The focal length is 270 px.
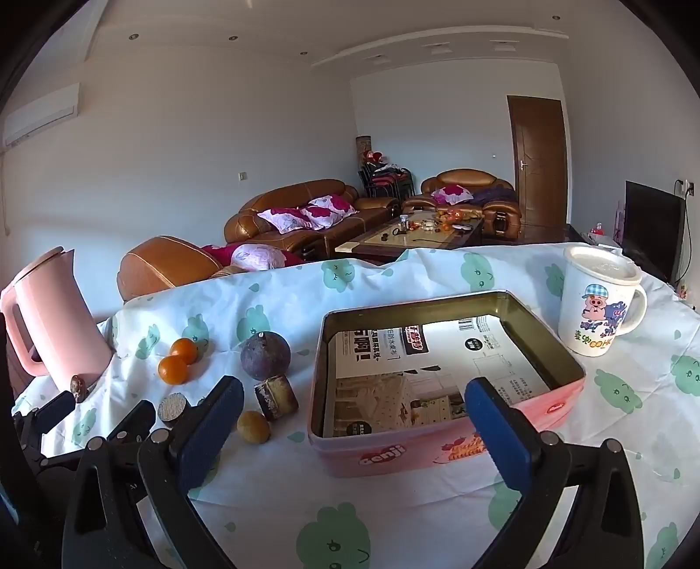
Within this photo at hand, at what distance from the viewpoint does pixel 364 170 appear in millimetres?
3868

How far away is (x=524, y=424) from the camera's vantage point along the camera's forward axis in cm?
6.4

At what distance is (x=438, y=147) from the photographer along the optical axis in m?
3.572

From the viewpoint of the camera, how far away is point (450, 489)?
0.134 metres

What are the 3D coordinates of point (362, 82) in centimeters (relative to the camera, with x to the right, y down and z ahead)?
(15.2, -379.6, 353.4)

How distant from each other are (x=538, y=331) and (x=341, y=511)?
0.217 m

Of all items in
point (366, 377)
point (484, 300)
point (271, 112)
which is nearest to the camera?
point (366, 377)

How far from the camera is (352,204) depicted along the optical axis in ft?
11.306

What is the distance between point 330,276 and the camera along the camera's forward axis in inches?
12.67

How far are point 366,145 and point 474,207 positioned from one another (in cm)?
230.8

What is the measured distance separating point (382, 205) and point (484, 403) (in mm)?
3561

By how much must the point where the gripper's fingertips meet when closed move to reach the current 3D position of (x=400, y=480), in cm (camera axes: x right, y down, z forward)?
(3.0, 8.1, 1.8)

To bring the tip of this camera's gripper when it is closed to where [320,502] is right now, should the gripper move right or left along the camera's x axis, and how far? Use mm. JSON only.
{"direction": "left", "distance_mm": 23}

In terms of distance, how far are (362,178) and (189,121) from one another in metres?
2.791

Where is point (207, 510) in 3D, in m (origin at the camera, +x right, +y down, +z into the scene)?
(-0.102, 0.147, 0.125)

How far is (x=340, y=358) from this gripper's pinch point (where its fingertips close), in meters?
0.136

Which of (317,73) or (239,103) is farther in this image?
(317,73)

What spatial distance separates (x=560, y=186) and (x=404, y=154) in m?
2.586

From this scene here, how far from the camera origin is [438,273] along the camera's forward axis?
0.308 meters

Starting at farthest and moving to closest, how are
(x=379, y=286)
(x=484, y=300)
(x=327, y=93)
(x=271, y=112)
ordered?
(x=327, y=93) > (x=271, y=112) > (x=379, y=286) > (x=484, y=300)

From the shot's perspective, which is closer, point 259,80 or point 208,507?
point 208,507

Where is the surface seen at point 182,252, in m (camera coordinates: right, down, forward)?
(-0.817, -0.232, 1.083)

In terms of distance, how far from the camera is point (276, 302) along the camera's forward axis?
31.9 cm

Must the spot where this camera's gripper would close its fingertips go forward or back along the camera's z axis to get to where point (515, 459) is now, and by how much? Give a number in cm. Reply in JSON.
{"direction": "back", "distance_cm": 7.1}

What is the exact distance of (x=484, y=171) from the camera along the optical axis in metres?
3.418

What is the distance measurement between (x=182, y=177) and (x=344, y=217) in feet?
5.838

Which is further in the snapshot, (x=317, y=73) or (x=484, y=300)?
(x=317, y=73)
